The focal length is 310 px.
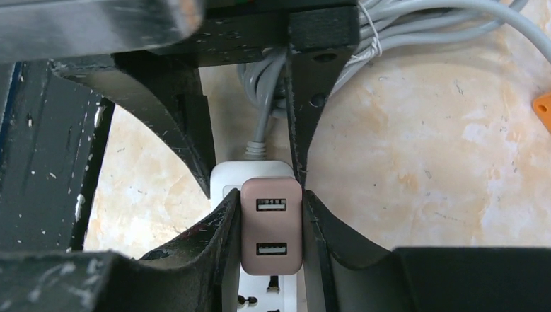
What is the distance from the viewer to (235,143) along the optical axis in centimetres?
20.9

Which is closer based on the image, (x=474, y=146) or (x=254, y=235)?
(x=254, y=235)

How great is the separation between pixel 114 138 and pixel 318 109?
0.503ft

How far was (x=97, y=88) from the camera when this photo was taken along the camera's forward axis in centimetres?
10.6

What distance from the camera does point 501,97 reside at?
20.0cm

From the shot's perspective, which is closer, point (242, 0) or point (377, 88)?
point (242, 0)

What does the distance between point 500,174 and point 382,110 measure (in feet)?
0.29

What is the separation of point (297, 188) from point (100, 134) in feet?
0.53

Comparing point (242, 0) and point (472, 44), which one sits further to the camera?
point (472, 44)

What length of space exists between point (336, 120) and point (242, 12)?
0.13m

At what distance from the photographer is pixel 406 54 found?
0.20m

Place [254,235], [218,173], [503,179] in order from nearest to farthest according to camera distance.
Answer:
1. [254,235]
2. [218,173]
3. [503,179]

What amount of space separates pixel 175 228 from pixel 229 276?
131 millimetres

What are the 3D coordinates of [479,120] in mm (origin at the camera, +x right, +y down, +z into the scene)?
(138, -24, 200)

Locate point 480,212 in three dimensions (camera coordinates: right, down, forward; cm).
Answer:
(13.7, 3.8, 19.9)

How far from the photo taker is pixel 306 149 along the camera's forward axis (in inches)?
6.16

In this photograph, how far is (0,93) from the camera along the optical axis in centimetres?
21.3

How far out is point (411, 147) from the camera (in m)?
0.20

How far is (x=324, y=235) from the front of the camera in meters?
0.09

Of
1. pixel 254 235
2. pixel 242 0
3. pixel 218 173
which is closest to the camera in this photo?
pixel 242 0

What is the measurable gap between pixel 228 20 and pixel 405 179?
0.523 feet

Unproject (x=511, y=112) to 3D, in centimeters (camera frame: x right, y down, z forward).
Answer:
(15.9, -2.9, 19.9)

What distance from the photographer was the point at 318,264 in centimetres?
8.0
